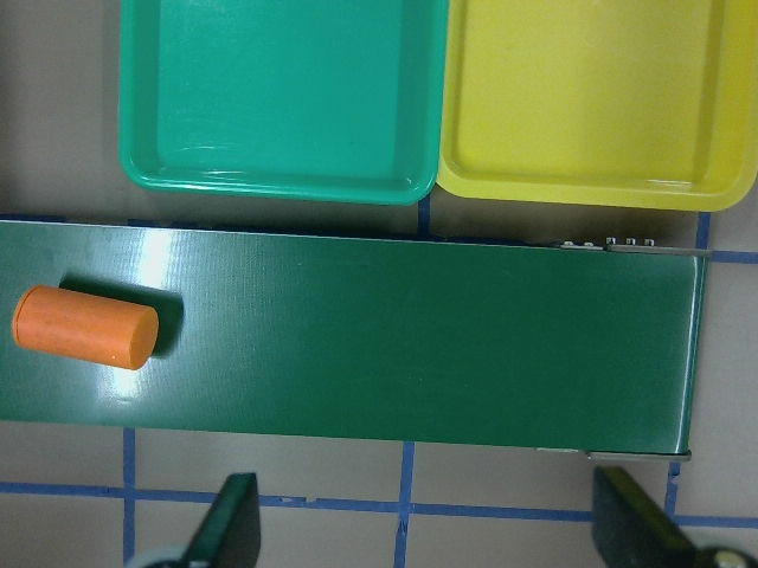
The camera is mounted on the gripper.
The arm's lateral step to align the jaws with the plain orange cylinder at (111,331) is 197 mm to the left.
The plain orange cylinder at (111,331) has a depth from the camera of 377 mm.
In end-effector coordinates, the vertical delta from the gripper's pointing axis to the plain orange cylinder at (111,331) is 1 mm up.
